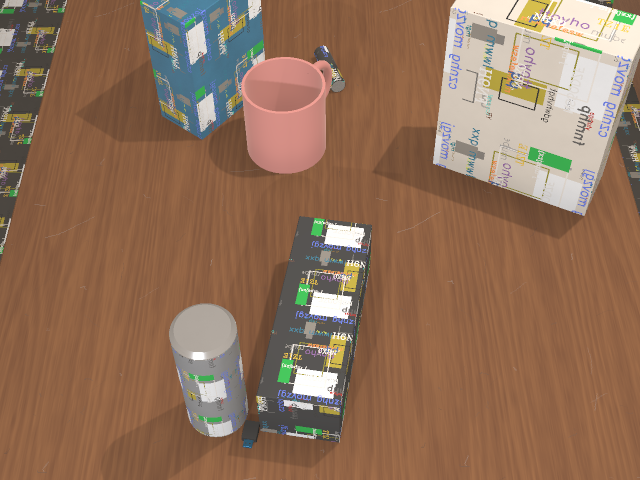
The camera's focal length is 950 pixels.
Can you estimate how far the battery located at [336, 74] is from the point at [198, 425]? 46.7 centimetres.
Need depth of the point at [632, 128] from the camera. 217.0 centimetres.
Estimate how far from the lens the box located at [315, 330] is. 82.5 centimetres.
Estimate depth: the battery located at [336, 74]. 110.1 centimetres.
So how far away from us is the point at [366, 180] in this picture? 102.1 centimetres.
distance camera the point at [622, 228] 97.4 centimetres.
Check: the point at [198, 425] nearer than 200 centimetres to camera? Yes.
